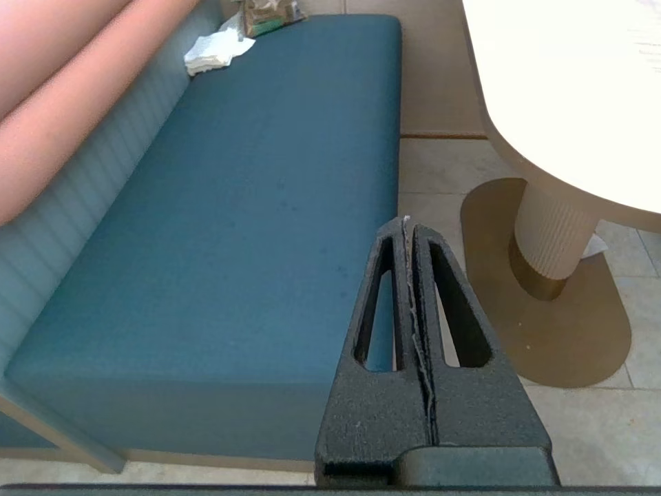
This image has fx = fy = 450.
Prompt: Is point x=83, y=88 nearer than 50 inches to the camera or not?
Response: yes

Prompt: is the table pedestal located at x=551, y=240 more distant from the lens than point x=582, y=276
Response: no

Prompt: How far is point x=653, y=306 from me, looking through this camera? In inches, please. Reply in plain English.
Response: From where the picture was taken, point x=653, y=306 is about 45.8 inches away.

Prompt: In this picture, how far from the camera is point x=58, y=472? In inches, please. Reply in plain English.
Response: Seen from the camera, point x=58, y=472 lies at a depth of 37.5 inches.

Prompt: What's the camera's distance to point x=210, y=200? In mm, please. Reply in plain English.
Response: In this image, the depth of point x=210, y=200 is roughly 804 millimetres.

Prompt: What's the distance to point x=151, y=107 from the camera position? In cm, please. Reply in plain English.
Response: Relative to the camera, point x=151, y=107 sits at a depth of 97.9 centimetres.

